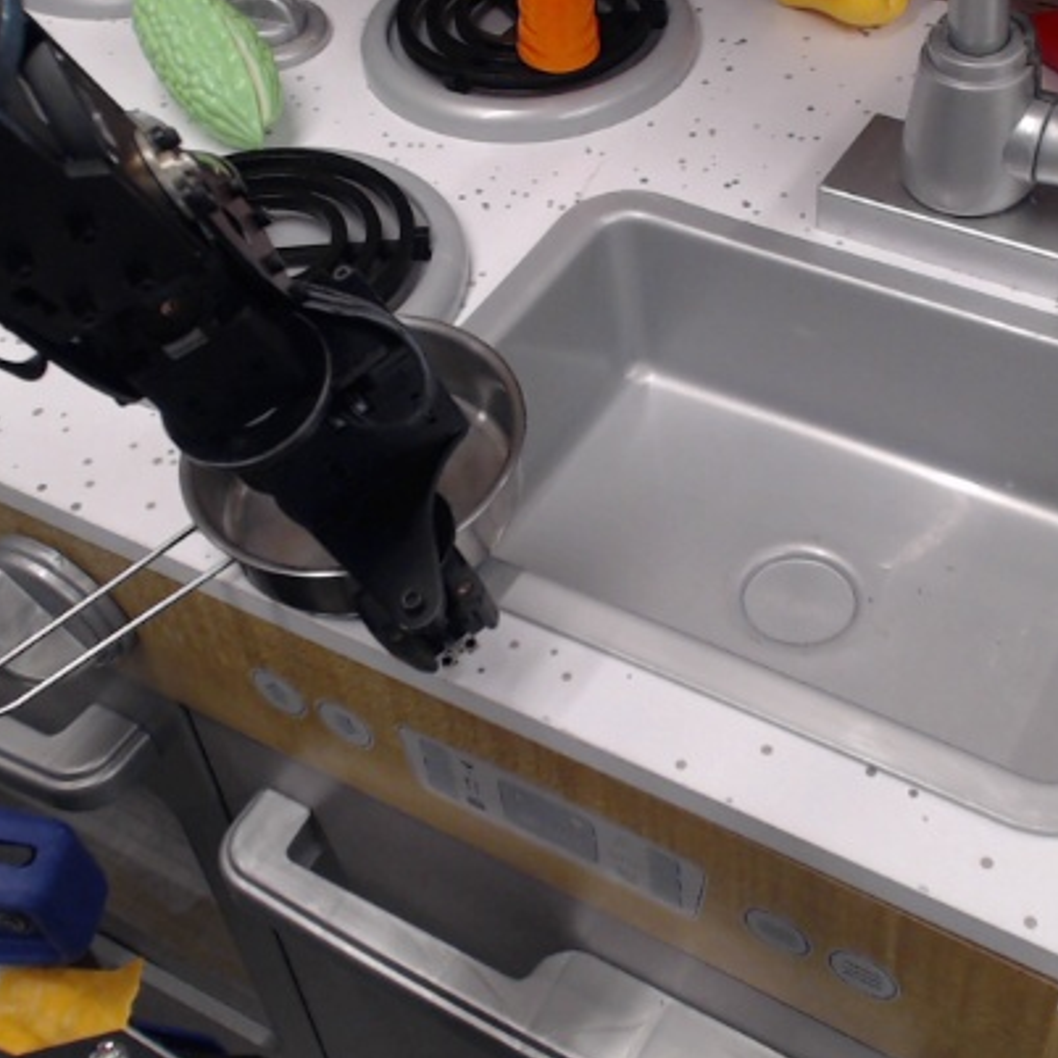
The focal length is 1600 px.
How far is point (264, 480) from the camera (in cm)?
36.0
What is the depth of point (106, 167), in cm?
25.6
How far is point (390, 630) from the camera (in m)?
0.388
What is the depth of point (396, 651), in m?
0.397
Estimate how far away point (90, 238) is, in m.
0.270
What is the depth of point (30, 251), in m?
0.265
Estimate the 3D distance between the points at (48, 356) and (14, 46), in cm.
9.7
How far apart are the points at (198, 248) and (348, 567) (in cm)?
10.8
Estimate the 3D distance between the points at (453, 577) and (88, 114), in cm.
15.8
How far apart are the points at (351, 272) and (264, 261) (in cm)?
4.4
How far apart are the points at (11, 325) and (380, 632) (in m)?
0.124
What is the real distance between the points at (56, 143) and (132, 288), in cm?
4.2
